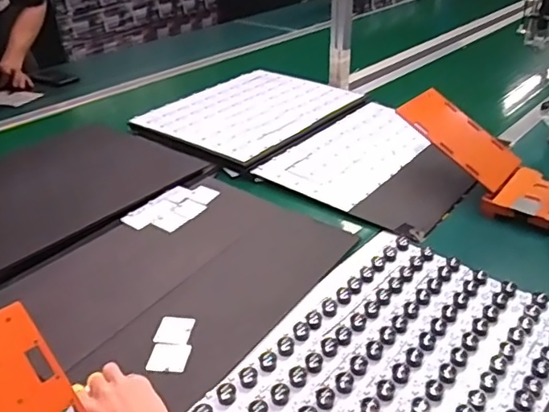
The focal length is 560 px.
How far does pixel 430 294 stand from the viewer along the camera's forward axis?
2.573 feet

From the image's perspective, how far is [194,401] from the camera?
0.654 m

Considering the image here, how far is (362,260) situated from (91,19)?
6.725ft

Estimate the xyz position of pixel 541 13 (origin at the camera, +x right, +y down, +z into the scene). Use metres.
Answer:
(0.622, -0.449, 1.274)

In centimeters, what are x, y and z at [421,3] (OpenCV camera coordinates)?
(64.8, -89.1, 243.6)

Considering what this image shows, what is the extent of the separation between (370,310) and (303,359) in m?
0.126

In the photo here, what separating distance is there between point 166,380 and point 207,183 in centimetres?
45.4

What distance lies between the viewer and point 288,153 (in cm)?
114.1

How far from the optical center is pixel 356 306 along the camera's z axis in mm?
774

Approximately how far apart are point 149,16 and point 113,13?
0.188 m

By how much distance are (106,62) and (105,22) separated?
0.594 feet

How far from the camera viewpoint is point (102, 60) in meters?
2.512

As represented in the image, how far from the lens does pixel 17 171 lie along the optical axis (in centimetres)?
109.1

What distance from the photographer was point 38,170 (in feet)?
3.659

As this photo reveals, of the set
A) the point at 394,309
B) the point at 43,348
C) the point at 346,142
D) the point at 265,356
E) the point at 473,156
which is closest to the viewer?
the point at 43,348

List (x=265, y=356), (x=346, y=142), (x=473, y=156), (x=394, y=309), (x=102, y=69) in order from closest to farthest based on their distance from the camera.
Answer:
1. (x=265, y=356)
2. (x=394, y=309)
3. (x=473, y=156)
4. (x=346, y=142)
5. (x=102, y=69)

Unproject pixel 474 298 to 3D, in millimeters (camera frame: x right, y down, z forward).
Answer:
(284, 132, 780)

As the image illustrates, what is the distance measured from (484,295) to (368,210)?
286 mm

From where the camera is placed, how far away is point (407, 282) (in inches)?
32.17

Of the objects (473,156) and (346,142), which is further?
(346,142)

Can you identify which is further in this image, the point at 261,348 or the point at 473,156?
the point at 473,156

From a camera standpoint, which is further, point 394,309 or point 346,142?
point 346,142

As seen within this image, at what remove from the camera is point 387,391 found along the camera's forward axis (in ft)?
2.122
